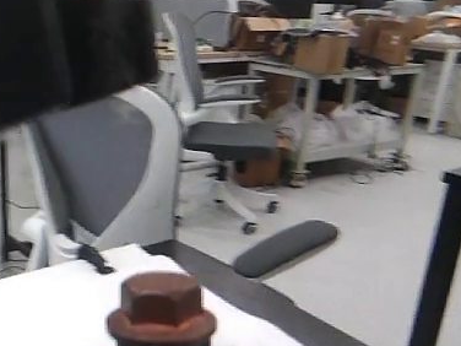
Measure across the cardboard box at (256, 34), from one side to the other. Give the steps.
True size ≈ 27.1 cm
Opposite edges: (234, 34), (278, 34)
Size in the image = 278 - 234 = 44 px
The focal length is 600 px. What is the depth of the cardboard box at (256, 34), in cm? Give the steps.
Distance = focal length * true size / size in the image = 600 * 27.1 / 44 = 369.5 cm
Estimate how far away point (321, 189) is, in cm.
361.2
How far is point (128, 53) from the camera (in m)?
0.15
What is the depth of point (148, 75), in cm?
16.0
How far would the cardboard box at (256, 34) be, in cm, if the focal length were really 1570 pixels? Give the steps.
Distance = focal length * true size / size in the image = 1570 * 27.1 / 44 = 967.0 cm
